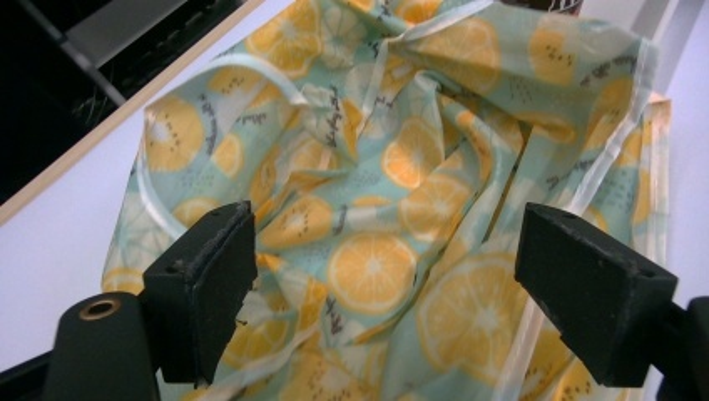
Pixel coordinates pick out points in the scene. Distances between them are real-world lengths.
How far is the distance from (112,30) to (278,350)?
1902 millimetres

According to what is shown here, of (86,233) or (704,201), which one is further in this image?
(86,233)

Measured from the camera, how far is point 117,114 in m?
0.40

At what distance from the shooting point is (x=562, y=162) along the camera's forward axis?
186 millimetres

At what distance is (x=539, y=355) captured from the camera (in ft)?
0.41

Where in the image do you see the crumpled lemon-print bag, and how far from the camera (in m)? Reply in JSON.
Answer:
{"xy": [393, 176], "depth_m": 0.243}

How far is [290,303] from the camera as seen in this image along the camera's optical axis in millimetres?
180

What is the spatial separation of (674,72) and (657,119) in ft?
0.30

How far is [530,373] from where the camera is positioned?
4.93 inches

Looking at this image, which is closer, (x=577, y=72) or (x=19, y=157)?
(x=577, y=72)

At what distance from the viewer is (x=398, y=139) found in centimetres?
25.6

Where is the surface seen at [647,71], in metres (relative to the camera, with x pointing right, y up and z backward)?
(0.115, 0.051, -0.141)

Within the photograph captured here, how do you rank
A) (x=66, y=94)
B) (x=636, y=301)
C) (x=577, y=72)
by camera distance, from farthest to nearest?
(x=66, y=94)
(x=577, y=72)
(x=636, y=301)

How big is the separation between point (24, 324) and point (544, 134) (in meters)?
0.36

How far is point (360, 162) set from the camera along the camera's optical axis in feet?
0.83

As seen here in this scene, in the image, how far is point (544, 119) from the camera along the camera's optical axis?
0.20 m

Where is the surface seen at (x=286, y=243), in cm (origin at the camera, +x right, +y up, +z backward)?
(-4.0, -2.5, -21.5)

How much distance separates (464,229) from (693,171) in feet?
0.48
